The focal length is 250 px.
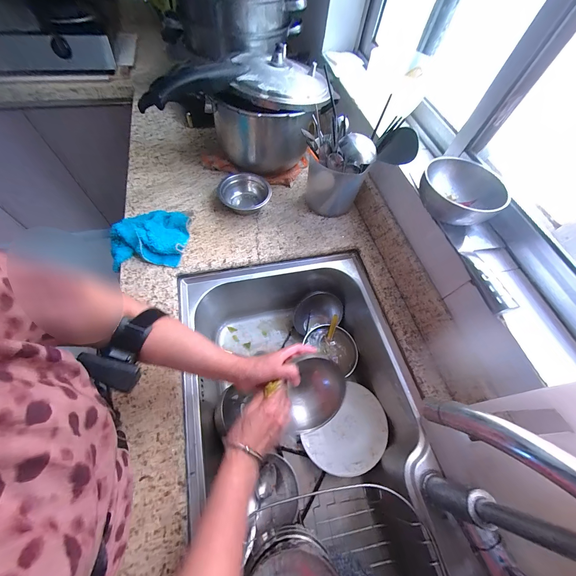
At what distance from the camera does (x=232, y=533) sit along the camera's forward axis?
0.844ft

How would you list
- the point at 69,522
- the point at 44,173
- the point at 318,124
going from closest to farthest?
the point at 69,522 → the point at 318,124 → the point at 44,173

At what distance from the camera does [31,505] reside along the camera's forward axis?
0.179 m

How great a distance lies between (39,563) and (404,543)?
0.534 meters

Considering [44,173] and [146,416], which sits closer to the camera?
[146,416]

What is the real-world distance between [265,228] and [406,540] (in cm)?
67.8

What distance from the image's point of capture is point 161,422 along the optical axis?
0.407 metres

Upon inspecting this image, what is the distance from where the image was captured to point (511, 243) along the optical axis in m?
0.426

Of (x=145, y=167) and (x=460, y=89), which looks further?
(x=145, y=167)

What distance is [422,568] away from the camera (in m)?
0.416

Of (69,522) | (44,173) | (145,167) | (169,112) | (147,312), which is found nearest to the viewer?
(69,522)

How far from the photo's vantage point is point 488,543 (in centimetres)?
32.2

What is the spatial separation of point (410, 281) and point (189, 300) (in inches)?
18.89

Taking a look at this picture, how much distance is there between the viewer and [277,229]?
62.9 centimetres

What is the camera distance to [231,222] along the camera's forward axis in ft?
2.062

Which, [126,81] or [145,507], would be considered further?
[126,81]

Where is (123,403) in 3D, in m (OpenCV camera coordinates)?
(-0.276, 0.194, 0.418)

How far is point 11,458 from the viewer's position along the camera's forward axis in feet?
0.557

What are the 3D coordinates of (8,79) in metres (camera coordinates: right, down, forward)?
(-0.949, -0.707, 0.844)

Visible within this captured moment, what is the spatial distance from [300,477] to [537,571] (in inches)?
14.87

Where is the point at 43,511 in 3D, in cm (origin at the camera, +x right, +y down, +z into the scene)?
(-18.1, 16.5, 18.4)

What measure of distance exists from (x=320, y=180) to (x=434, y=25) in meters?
0.391

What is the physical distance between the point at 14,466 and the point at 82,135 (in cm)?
134.0
